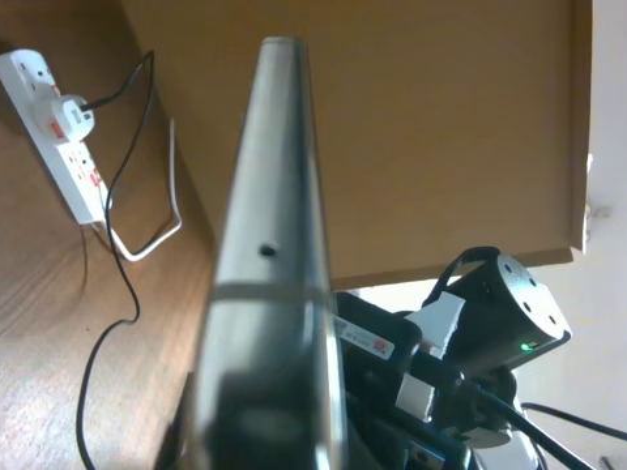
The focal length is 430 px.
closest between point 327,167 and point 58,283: point 58,283
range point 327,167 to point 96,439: 0.63 meters
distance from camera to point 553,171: 0.87 meters
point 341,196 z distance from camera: 0.92 meters
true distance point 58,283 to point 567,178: 0.91 meters
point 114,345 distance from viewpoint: 0.54 meters
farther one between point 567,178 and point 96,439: point 567,178
